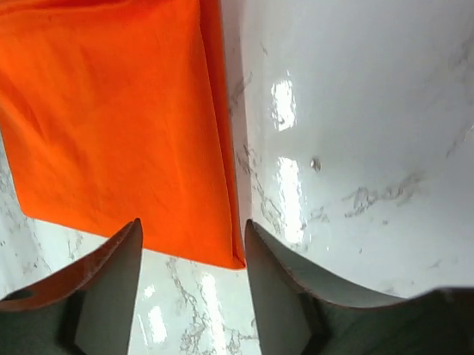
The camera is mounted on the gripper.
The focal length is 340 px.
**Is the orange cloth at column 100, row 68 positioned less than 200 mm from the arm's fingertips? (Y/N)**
Y

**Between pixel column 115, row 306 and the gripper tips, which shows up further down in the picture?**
pixel column 115, row 306

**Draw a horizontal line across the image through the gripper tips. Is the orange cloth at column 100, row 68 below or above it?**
above

